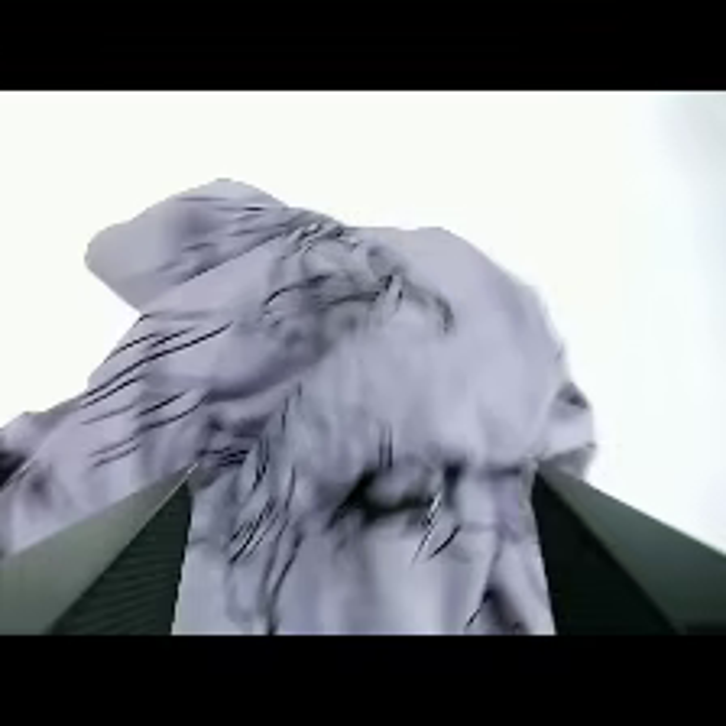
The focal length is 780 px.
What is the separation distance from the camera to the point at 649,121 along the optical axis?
487 millimetres

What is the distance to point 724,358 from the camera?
461 mm

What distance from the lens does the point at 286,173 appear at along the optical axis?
421 millimetres

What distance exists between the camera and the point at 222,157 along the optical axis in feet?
1.356

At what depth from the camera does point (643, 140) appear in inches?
19.02
